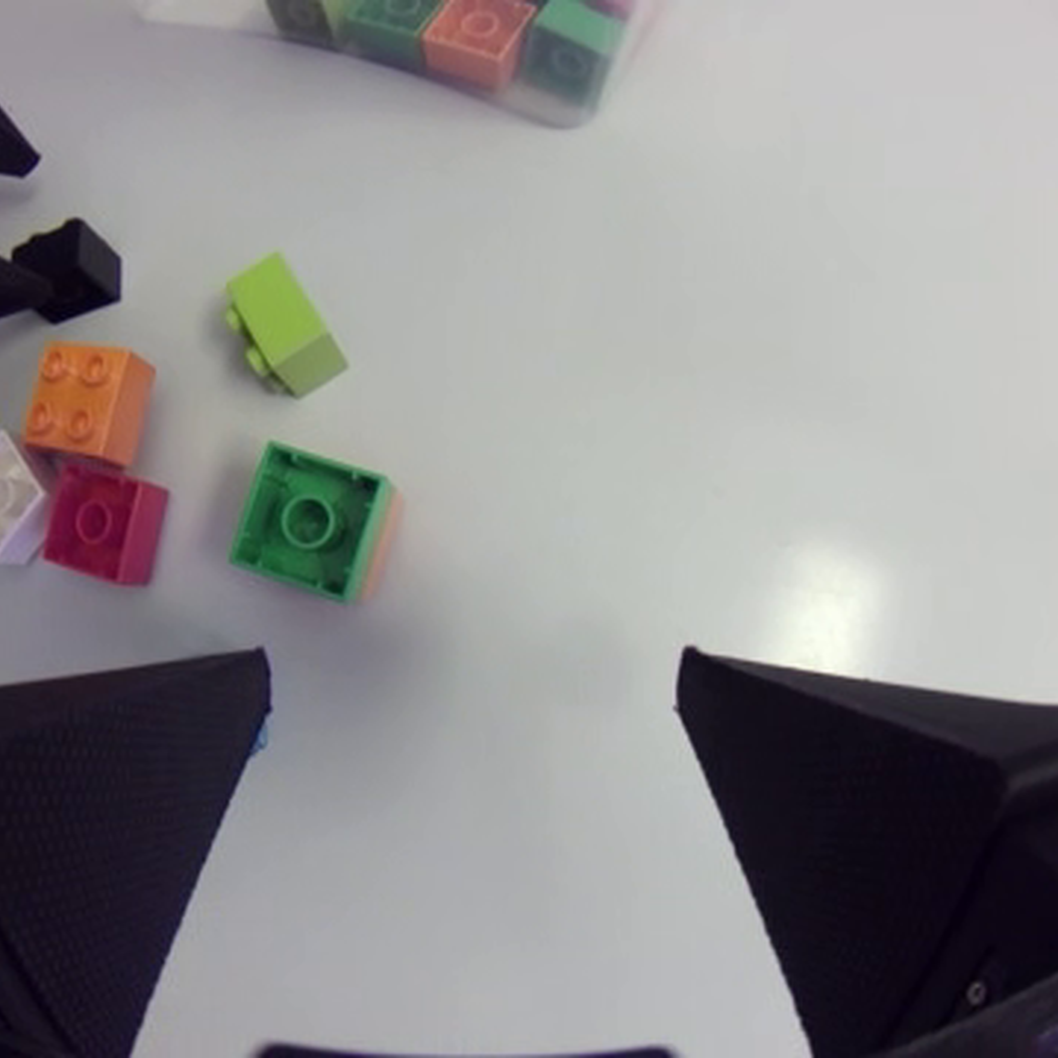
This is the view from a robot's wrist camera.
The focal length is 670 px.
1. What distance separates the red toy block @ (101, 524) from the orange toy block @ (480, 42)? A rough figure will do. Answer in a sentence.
The orange toy block @ (480, 42) lies at a distance from the red toy block @ (101, 524) of about 8 inches.
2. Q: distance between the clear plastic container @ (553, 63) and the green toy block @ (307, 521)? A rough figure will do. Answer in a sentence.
As the crow flies, the clear plastic container @ (553, 63) to the green toy block @ (307, 521) is 6 inches.
